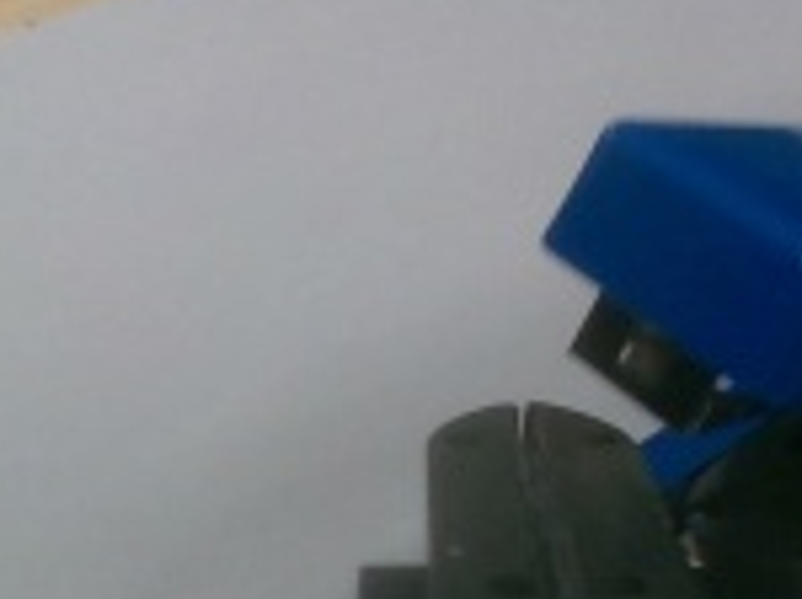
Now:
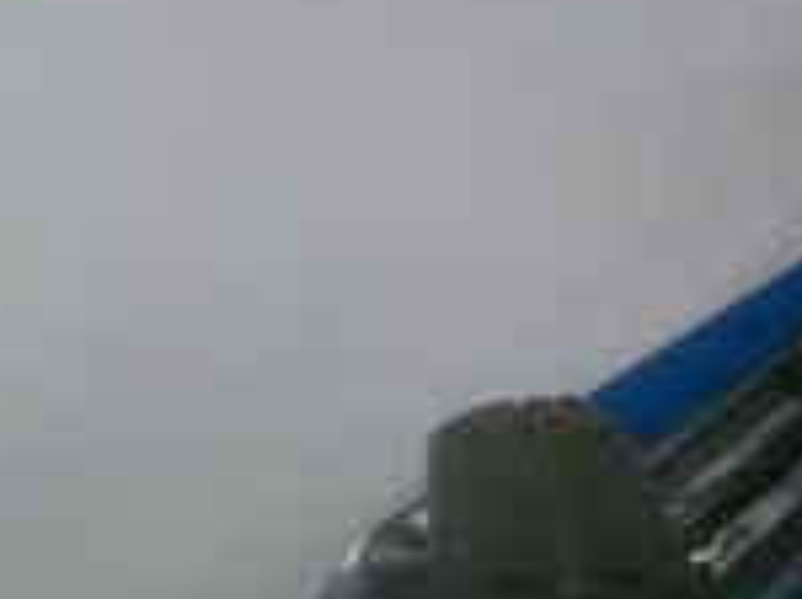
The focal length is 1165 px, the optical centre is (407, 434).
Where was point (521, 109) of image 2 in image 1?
[533, 183]
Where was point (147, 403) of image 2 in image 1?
[182, 460]
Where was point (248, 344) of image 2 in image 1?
[277, 406]
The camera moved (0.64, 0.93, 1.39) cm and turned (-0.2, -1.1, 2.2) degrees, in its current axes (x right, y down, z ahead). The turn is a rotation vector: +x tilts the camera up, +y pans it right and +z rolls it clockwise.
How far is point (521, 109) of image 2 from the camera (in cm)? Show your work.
In image 1: (533, 183)
Lens distortion: small
Without the rotation = (533, 183) rotated by (0.2, 1.1, -2.2) degrees = (546, 173)
Parallax in y = 173 - 109 = 64 px
Pixels from centre = 173 - 434 = -261 px
Depth = (focal length * move down - pixels from centre * move ahead) / parallax = (1165 * 0.93 - (-261) * 1.39) / 64 = (1083.45 - (-362.79)) / 64 = 1446.24 / 64 = 22.6 cm
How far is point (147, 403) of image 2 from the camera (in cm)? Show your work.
In image 1: (182, 460)
Lens distortion: small
Without the rotation = (182, 460) rotated by (0.2, 1.1, -2.2) degrees = (206, 464)
Parallax in y = 464 - 403 = 61 px
Pixels from centre = 464 - 434 = 30 px
Depth = (focal length * move down - pixels from centre * move ahead) / parallax = (1165 * 0.93 - 30 * 1.39) / 61 = (1083.45 - 41.7) / 61 = 1041.75 / 61 = 17.1 cm
